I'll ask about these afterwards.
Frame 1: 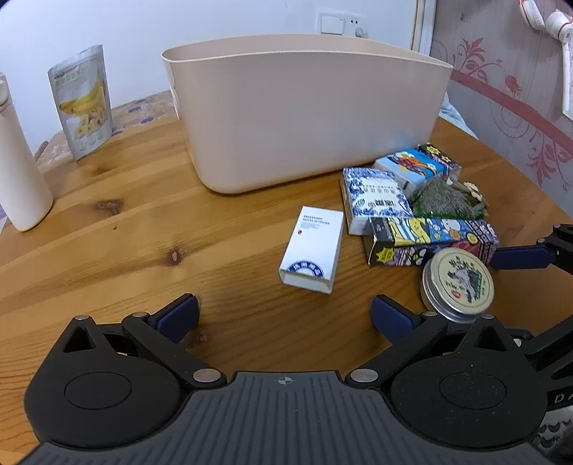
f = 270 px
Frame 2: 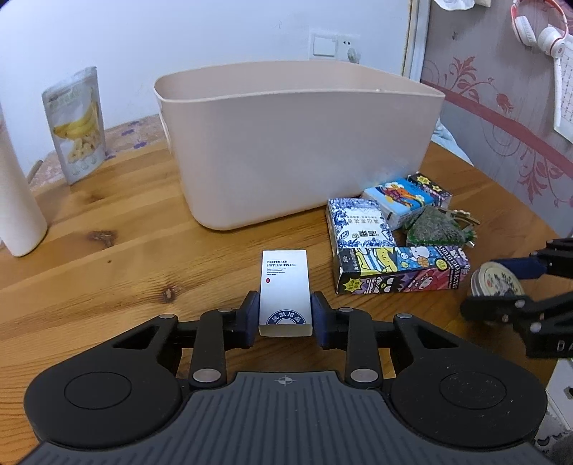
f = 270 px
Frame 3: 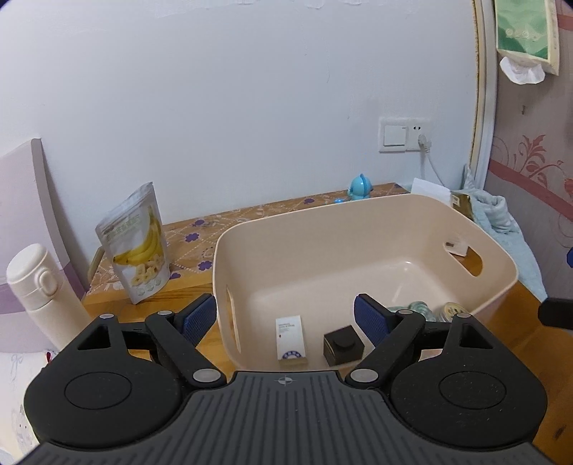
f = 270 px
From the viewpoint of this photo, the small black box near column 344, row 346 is 24.0 cm away.
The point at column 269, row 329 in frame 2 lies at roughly 13.6 cm from the camera.
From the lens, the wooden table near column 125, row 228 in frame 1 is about 19.9 cm away.
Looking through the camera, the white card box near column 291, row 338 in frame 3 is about 28.8 cm away.
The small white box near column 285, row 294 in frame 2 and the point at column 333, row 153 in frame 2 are 12.2 cm apart.
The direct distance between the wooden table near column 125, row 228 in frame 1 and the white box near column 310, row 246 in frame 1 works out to 15.6 cm.
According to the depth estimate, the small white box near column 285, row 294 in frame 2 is 14.7 cm from the camera.
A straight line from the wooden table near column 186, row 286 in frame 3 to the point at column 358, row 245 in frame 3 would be 26.9 cm long.
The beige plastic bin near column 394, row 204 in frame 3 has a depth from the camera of 35.0 cm.
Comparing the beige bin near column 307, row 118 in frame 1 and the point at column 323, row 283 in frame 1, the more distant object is the beige bin near column 307, row 118 in frame 1.
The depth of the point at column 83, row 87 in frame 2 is 25.8 cm.
